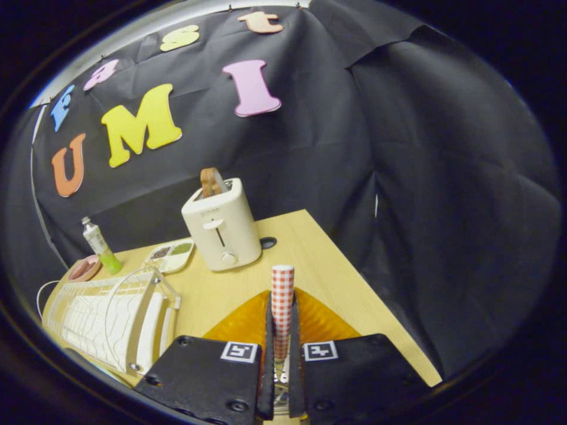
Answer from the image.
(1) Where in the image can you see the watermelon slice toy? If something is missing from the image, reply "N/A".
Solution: N/A
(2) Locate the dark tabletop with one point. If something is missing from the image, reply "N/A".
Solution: N/A
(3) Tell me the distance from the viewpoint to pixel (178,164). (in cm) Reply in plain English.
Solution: Pixel (178,164) is at a depth of 57.3 centimeters.
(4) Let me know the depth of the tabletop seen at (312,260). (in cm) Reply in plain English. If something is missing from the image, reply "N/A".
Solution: Seen from the camera, the tabletop seen at (312,260) lies at a depth of 34.0 centimeters.
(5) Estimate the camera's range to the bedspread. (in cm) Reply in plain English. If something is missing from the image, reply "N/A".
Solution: N/A
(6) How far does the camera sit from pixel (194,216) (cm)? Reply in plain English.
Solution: Along the camera's viewing axis, pixel (194,216) is 30.3 centimeters out.
